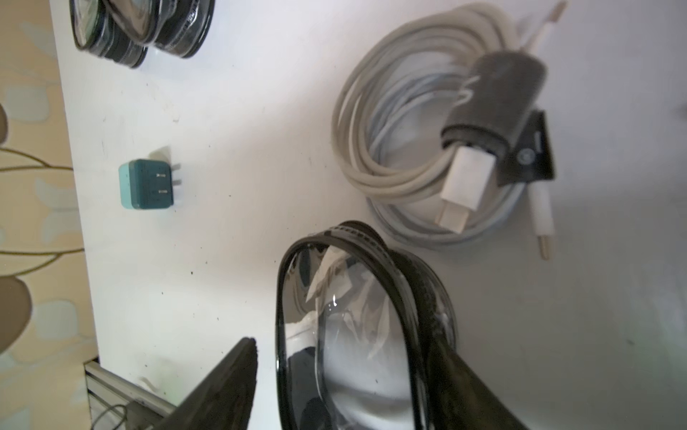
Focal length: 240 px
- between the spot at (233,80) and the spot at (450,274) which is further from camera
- the spot at (233,80)
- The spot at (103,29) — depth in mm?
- roughly 205 mm
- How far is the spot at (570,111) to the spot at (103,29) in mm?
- roughly 328 mm
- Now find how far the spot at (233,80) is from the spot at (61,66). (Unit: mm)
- roughly 458 mm
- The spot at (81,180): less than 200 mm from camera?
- no
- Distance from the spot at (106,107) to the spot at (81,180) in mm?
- roughly 159 mm
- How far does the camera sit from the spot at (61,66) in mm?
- roughly 385 mm
